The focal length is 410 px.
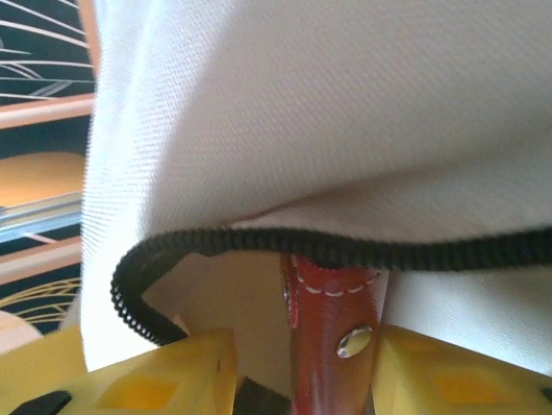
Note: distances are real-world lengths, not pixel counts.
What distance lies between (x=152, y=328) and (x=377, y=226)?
5.4 cm

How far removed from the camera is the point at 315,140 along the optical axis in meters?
0.063

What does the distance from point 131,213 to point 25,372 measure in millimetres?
72

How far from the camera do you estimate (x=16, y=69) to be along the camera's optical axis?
16.18 inches

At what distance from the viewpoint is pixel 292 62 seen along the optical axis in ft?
0.208

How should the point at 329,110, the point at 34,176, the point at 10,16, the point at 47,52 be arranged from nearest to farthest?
the point at 329,110 < the point at 10,16 < the point at 47,52 < the point at 34,176

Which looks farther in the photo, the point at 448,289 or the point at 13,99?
the point at 13,99

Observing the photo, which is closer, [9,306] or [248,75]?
[248,75]

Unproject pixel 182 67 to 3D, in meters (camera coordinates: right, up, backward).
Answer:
(-0.016, 0.025, -0.072)

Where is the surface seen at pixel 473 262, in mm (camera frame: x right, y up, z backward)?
(29, -8, -59)

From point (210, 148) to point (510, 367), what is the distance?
63 millimetres

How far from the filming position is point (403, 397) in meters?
0.066

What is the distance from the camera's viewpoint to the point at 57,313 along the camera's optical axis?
66.0 cm

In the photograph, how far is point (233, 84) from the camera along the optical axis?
6.7cm

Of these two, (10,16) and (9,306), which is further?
(9,306)

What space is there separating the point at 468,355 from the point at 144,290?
0.211ft

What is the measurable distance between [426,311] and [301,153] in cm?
5.4

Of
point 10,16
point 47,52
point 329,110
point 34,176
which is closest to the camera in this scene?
point 329,110

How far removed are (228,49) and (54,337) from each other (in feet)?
0.353

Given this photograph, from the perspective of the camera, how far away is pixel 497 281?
0.079 meters

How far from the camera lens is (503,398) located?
6.2 cm

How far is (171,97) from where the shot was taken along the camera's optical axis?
73 mm

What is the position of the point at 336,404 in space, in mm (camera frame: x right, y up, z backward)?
(13, -40, -85)
